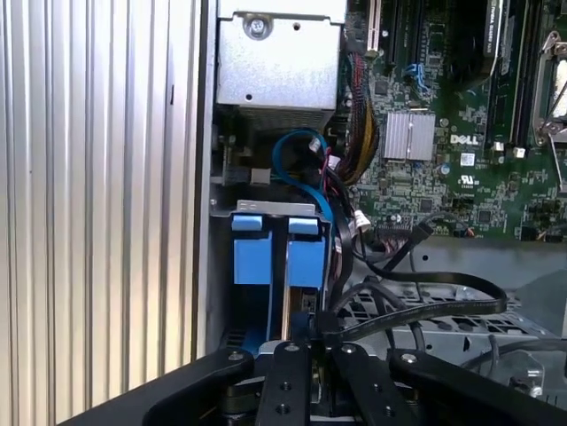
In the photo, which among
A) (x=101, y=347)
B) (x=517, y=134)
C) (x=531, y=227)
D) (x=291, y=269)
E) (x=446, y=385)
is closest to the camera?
(x=446, y=385)

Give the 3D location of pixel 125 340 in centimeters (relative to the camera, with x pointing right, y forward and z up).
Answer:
(-16.6, 36.3, -12.9)

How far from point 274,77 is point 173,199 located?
0.208 metres

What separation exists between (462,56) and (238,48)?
0.651 ft

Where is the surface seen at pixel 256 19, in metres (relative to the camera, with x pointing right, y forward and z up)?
(-0.014, 0.178, 0.101)

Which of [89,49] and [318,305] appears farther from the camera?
[89,49]

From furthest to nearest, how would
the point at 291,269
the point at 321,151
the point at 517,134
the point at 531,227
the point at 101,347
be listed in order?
the point at 101,347 > the point at 531,227 > the point at 517,134 > the point at 321,151 > the point at 291,269

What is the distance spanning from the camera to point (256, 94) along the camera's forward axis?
0.182 m

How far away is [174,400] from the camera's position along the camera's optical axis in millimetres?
88

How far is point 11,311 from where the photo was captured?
0.360 metres

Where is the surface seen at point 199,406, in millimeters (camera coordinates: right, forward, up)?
(-23, 96, -52)

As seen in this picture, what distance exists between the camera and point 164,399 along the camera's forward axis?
0.086 m

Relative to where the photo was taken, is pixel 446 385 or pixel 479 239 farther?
pixel 479 239

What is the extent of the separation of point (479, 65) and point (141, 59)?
299mm

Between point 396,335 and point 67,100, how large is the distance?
0.371m

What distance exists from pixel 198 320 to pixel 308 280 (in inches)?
2.54

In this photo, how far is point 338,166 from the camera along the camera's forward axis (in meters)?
0.273

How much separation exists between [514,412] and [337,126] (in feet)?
0.877

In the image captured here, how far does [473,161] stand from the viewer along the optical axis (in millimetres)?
328

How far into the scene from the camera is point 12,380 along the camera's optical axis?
366 mm

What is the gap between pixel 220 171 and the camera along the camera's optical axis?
20.8 centimetres

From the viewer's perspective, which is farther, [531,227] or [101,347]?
[101,347]

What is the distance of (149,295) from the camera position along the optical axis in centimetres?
35.9
